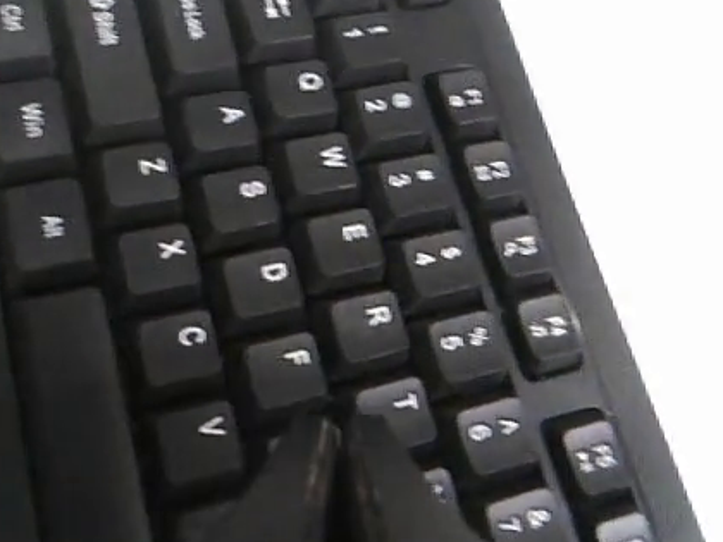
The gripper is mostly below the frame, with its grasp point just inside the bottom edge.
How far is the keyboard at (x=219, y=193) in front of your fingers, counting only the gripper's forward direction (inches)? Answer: Around 2.8 inches
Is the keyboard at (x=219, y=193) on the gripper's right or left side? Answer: Left
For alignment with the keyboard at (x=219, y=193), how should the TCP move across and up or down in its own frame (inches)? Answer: 0.9 inches to the left / 1.2 inches up
